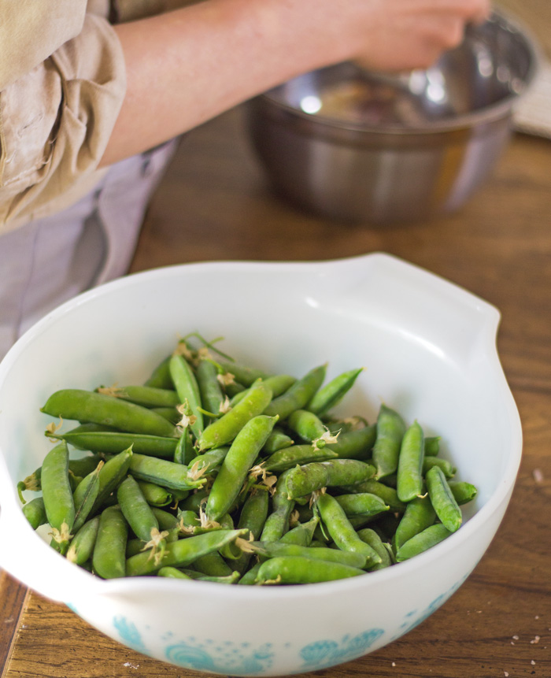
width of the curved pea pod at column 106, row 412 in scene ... 15mm
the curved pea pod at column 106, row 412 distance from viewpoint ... 512mm
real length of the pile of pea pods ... 225mm
